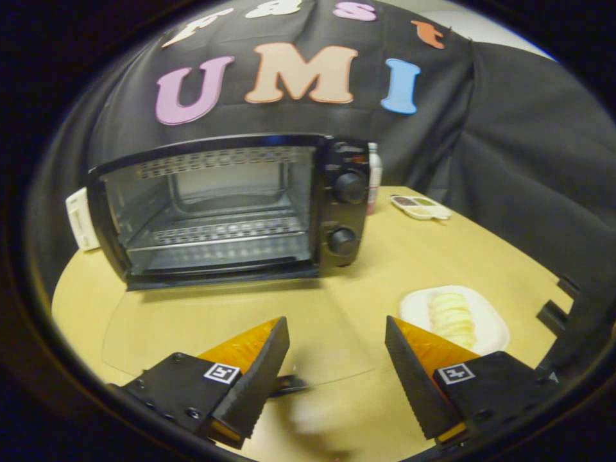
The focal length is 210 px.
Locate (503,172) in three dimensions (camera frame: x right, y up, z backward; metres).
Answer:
(0.806, 0.310, -0.566)

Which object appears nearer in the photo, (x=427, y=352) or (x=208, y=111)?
(x=427, y=352)

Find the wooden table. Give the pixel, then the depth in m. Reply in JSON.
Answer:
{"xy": [377, 270], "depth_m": 0.300}

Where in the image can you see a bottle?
[373, 172]

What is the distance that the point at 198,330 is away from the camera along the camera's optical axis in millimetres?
196

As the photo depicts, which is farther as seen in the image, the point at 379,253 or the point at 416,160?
the point at 416,160

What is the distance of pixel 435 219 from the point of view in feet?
1.54

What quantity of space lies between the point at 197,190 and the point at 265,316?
0.972 feet

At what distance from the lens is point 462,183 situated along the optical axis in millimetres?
780

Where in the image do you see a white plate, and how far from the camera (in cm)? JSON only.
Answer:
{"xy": [493, 327], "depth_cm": 15.2}

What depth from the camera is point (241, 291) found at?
0.858 ft

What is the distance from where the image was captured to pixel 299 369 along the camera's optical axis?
16.1cm

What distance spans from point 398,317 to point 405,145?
0.77 m

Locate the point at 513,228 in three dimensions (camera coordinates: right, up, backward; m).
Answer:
(0.847, 0.028, -0.566)

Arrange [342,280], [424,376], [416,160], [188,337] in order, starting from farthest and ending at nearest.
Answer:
[416,160] > [342,280] > [188,337] > [424,376]

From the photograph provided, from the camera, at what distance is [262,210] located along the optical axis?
0.40 m

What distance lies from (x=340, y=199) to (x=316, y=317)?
0.15 metres

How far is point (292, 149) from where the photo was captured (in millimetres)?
193

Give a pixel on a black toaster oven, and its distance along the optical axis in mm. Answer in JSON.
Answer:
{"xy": [230, 208], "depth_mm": 388}

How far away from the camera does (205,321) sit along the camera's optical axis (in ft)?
0.69

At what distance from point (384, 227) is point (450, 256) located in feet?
0.53
